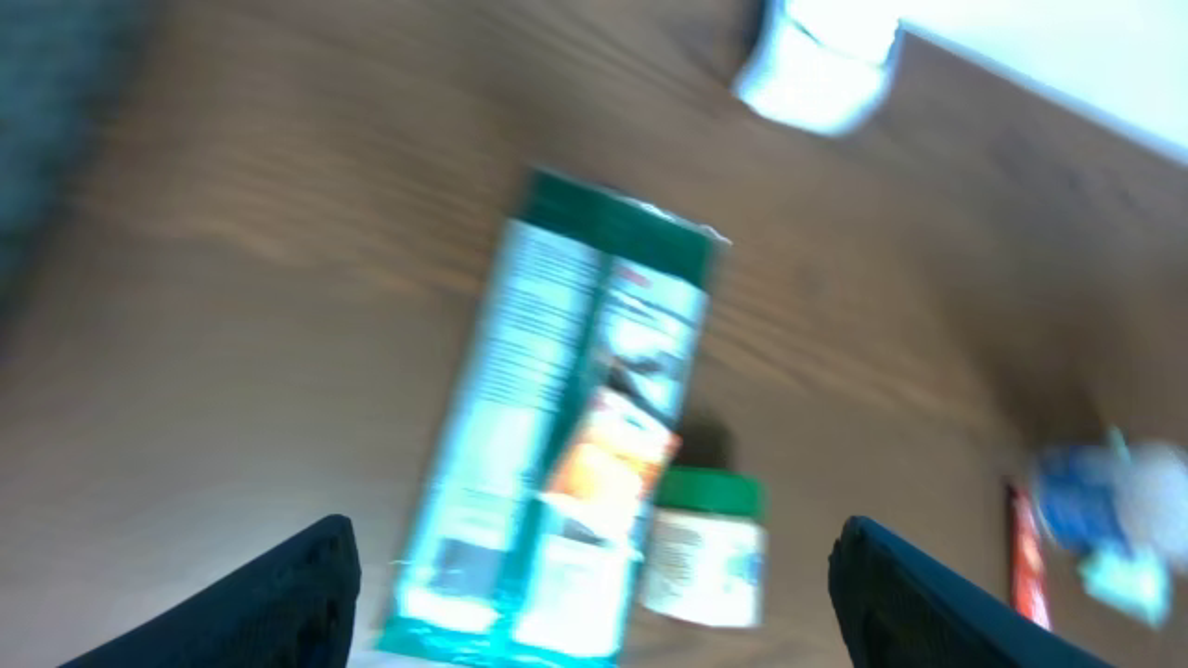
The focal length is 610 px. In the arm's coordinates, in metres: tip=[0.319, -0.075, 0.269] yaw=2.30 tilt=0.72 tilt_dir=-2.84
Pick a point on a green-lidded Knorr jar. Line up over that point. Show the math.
Green-lidded Knorr jar: pixel (702, 566)
Where the gripper would land: (430, 475)
Error right in the picture ≈ 0.142 m
Error up in the picture ≈ -0.047 m
Picture right, in the arm's axes = (cos(yaw), sin(yaw)) = (cos(2.30), sin(2.30)) = (-0.666, 0.746)
Picture up, in the arm's axes = (-sin(yaw), cos(yaw)) = (-0.746, -0.666)
Move = error right × picture right + error up × picture up = 0.142 × (-0.666, 0.746) + (-0.047) × (-0.746, -0.666) = (-0.060, 0.137) m
New position = tip + move = (0.319, -0.075) + (-0.060, 0.137) = (0.259, 0.062) m
Length of the move = √((-0.060)² + 0.137²) = 0.150 m
Lined up to begin with (within 0.02 m)? 0.150 ≥ 0.02, so no
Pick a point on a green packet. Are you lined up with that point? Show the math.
Green packet: pixel (513, 587)
Where the gripper would land: (430, 475)
Error right in the picture ≈ 0.048 m
Error up in the picture ≈ -0.062 m
Picture right, in the arm's axes = (cos(yaw), sin(yaw)) = (cos(2.30), sin(2.30)) = (-0.666, 0.746)
Picture up, in the arm's axes = (-sin(yaw), cos(yaw)) = (-0.746, -0.666)
Move = error right × picture right + error up × picture up = 0.048 × (-0.666, 0.746) + (-0.062) × (-0.746, -0.666) = (0.014, 0.077) m
New position = tip + move = (0.319, -0.075) + (0.014, 0.077) = (0.333, 0.002) m
Length of the move = √(0.014² + 0.077²) = 0.078 m
Lined up (within 0.02 m)? 0.078 ≥ 0.02, so no
